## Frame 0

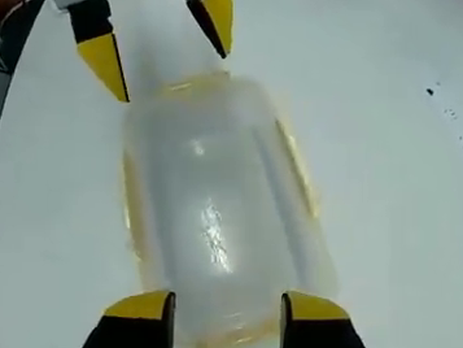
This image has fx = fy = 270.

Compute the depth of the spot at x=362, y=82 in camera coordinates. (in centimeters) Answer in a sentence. From where the picture was taken, the spot at x=362, y=82 is about 29.0 cm away.
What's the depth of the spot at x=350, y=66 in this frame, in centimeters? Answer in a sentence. The depth at the spot at x=350, y=66 is 30.0 cm.
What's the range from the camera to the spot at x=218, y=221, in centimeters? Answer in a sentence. The range from the camera to the spot at x=218, y=221 is 22.8 cm.
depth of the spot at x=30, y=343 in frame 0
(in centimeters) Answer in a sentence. Measured from the camera, the spot at x=30, y=343 in frame 0 is 17.4 cm away.
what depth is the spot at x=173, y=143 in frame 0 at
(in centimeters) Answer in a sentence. The photo places the spot at x=173, y=143 in frame 0 at a depth of 25.9 cm.
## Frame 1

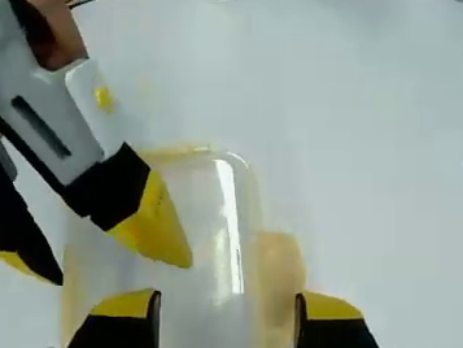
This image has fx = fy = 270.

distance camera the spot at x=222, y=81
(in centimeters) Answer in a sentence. The spot at x=222, y=81 has a depth from the camera of 29.5 cm.
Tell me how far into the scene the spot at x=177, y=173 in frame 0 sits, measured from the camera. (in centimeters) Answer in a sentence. The depth at the spot at x=177, y=173 in frame 0 is 24.6 cm.
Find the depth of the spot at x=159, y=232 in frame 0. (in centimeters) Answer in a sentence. The distance from the camera to the spot at x=159, y=232 in frame 0 is 22.4 cm.
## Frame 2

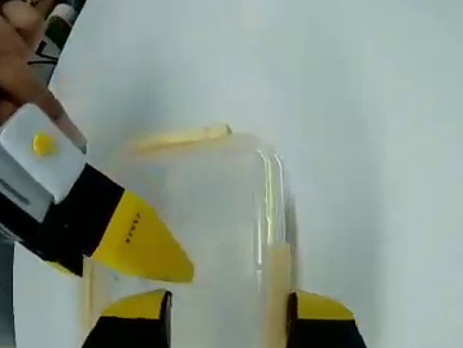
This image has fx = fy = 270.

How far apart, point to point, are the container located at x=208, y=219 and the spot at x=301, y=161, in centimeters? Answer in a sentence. Taking depth into account, the container located at x=208, y=219 and the spot at x=301, y=161 are 8.1 cm apart.
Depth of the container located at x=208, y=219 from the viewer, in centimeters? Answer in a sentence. Seen from the camera, the container located at x=208, y=219 lies at a depth of 20.1 cm.
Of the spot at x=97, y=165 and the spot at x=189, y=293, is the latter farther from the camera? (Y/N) N
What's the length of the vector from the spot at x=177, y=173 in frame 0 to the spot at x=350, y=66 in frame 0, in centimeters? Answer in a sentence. The Euclidean distance from the spot at x=177, y=173 in frame 0 to the spot at x=350, y=66 in frame 0 measures 24.5 cm.
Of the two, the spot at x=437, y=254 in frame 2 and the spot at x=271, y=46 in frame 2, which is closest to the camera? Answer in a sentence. From the camera's viewpoint, the closer of the spot at x=437, y=254 in frame 2 and the spot at x=271, y=46 in frame 2 is the spot at x=437, y=254 in frame 2.
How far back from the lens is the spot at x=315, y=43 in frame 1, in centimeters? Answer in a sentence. The depth of the spot at x=315, y=43 in frame 1 is 32.4 cm.
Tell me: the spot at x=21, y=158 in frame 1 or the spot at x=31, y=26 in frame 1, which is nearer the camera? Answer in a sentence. Comparing the spot at x=21, y=158 in frame 1 with the spot at x=31, y=26 in frame 1, the nearer to the camera is the spot at x=31, y=26 in frame 1.
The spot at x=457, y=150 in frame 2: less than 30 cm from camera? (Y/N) Y
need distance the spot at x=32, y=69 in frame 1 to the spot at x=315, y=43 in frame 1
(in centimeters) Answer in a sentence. The straight-line distance between the spot at x=32, y=69 in frame 1 and the spot at x=315, y=43 in frame 1 is 34.8 cm.
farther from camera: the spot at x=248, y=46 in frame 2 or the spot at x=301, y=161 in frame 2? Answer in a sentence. When the spot at x=248, y=46 in frame 2 and the spot at x=301, y=161 in frame 2 are compared by camera distance, the farther is the spot at x=248, y=46 in frame 2.
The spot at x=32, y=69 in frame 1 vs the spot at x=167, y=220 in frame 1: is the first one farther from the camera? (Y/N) N
